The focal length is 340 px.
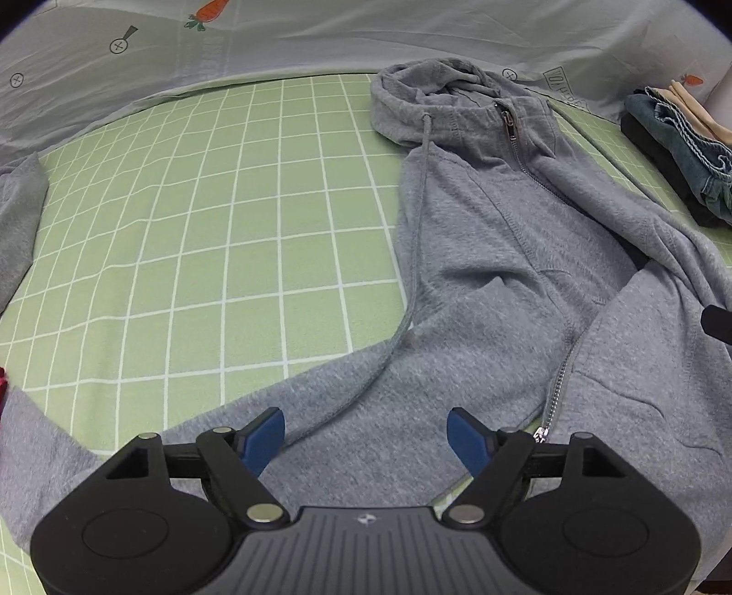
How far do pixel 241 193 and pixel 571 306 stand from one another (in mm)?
267

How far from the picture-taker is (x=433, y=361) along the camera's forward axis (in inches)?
7.11

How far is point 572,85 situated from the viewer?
399mm

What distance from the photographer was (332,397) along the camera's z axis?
17.4 cm

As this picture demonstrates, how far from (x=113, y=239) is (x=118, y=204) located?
0.162 feet

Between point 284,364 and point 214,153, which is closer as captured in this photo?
point 284,364

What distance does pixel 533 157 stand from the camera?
27.1 cm

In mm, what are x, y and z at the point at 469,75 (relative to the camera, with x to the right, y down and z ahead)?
(131, -319, 328)

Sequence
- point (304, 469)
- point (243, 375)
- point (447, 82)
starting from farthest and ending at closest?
1. point (447, 82)
2. point (243, 375)
3. point (304, 469)

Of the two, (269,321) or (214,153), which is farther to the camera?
(214,153)

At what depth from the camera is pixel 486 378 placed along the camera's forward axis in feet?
0.583

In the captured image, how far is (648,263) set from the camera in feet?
0.667

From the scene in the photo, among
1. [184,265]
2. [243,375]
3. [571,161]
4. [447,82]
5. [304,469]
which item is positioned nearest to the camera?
[304,469]

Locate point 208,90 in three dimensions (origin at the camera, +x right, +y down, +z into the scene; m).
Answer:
(-0.223, -0.337, 0.356)

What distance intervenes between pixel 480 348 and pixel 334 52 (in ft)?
1.522

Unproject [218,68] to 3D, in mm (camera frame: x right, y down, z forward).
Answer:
(-213, -376, 350)

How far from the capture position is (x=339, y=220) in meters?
0.242

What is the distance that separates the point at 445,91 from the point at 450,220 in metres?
0.255

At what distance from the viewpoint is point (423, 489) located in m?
0.159

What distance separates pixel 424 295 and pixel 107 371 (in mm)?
215

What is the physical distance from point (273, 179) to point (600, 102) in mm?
621

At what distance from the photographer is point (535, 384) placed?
181 millimetres

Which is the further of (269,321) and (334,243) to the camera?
(334,243)
